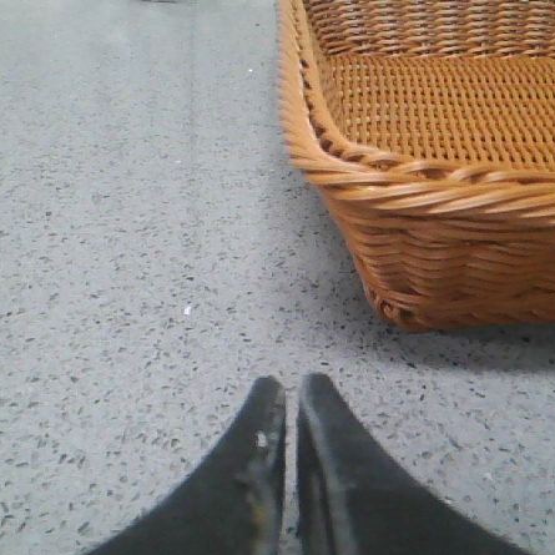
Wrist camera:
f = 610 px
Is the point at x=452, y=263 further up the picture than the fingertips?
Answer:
yes
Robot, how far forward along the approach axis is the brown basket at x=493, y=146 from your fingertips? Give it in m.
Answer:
0.214 meters
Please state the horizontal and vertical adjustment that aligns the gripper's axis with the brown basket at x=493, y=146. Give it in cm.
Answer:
10.5 centimeters to the right; 2.3 centimeters up
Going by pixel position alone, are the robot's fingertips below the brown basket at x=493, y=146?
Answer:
yes
